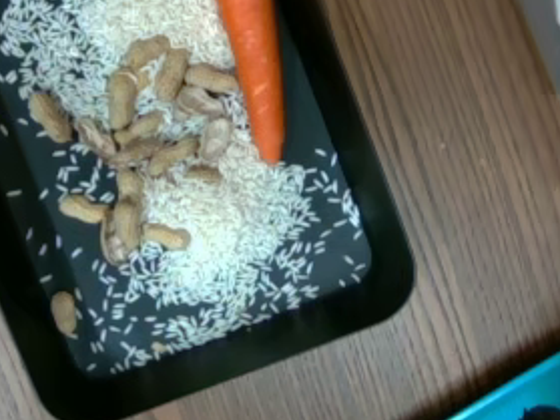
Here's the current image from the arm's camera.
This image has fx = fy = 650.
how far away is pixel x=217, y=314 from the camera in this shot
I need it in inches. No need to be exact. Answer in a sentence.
Measured from the camera, pixel x=217, y=314 is 13 in away.
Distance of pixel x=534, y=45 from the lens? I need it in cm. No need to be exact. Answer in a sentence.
Looking through the camera, pixel x=534, y=45 is about 35 cm away.
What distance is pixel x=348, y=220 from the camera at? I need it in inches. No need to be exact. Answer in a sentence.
From where the picture was taken, pixel x=348, y=220 is about 14 in away.
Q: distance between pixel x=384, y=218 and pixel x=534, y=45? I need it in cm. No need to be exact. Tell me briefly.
Straight-line distance, pixel x=384, y=218 to pixel x=534, y=45: 12 cm.
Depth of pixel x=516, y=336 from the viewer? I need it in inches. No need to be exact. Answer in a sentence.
The range from the camera to pixel x=516, y=336 is 14 in.
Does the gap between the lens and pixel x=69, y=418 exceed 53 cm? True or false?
false
